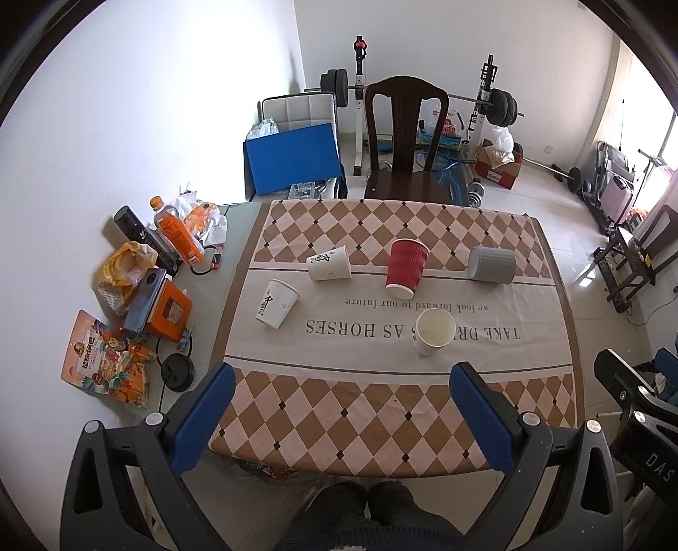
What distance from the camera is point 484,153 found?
177.1 centimetres

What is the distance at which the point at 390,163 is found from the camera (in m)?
2.02

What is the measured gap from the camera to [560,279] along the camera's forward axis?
1.848 ft

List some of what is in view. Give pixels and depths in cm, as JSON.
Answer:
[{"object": "red ribbed cup", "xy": [406, 268], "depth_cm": 53.2}, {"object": "orange bottle", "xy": [176, 231], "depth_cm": 54.1}, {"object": "white paper cup", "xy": [434, 331], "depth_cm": 44.5}, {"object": "orange box", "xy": [170, 312], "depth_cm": 51.1}, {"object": "checkered tablecloth", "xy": [339, 416], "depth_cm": 45.4}, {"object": "black lid", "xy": [178, 372], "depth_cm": 48.3}]

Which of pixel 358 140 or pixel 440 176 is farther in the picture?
pixel 358 140

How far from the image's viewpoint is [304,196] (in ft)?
3.85

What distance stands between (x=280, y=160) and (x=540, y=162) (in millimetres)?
2761

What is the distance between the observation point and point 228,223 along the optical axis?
2.422ft

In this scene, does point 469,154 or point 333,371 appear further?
point 469,154

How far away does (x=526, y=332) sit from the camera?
0.50m

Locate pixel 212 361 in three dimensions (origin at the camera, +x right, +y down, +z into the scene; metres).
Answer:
(-0.288, 0.166, 0.519)

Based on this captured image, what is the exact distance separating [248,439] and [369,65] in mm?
2420

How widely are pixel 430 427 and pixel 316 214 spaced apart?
610 millimetres

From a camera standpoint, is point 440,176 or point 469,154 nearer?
point 440,176

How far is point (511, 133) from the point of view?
1.85 metres

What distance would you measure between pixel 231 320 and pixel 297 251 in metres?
0.24

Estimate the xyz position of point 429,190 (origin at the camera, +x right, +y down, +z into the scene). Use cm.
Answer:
(46.6, -51.5, 125.8)

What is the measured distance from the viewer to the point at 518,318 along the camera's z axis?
0.52 m
